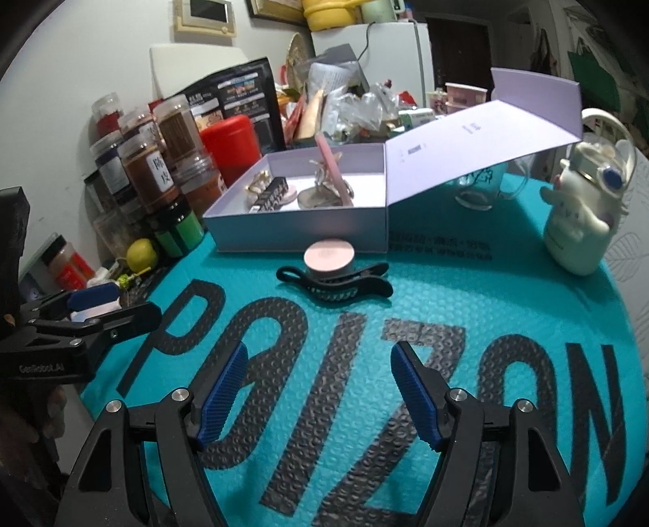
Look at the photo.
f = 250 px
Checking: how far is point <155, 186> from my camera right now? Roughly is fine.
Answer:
281 millimeters
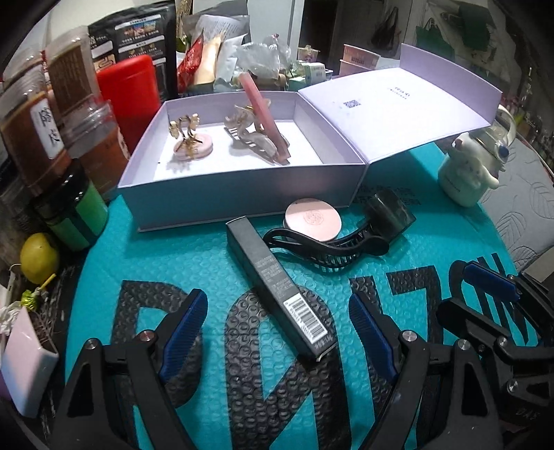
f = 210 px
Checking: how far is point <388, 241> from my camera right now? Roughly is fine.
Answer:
183 millimeters
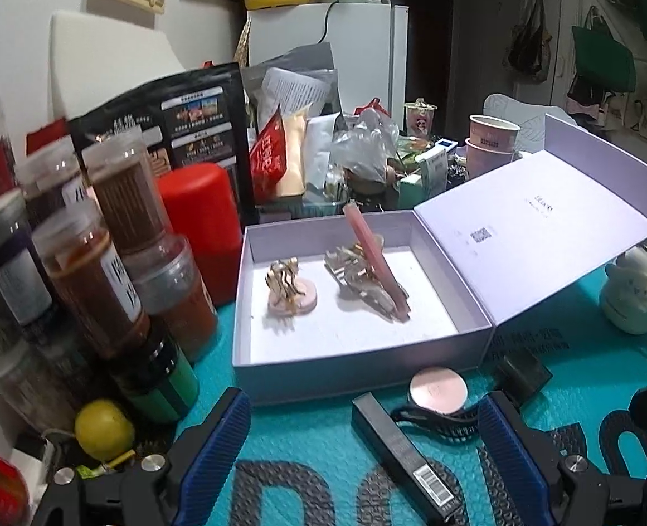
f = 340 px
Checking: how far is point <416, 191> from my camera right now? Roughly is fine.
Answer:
520 millimeters
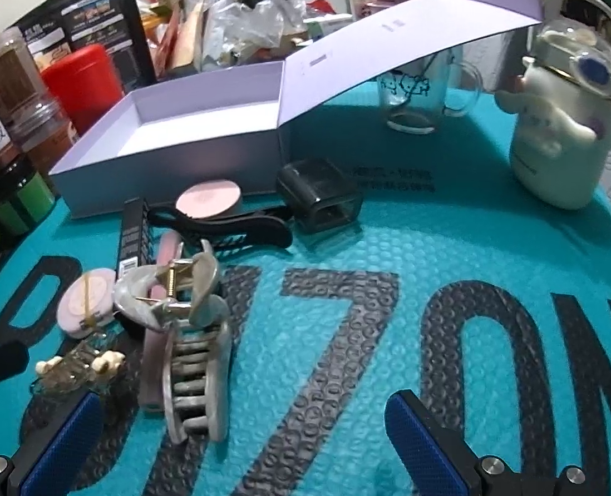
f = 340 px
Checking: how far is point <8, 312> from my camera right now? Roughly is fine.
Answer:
204 millimeters
